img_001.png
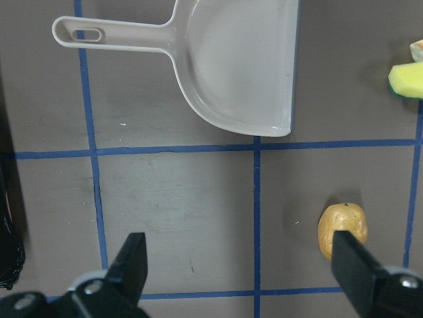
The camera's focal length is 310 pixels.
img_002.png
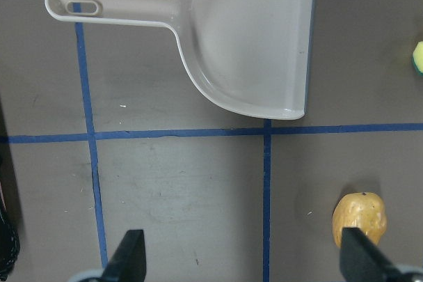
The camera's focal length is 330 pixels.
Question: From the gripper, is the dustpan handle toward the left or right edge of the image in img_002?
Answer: Left

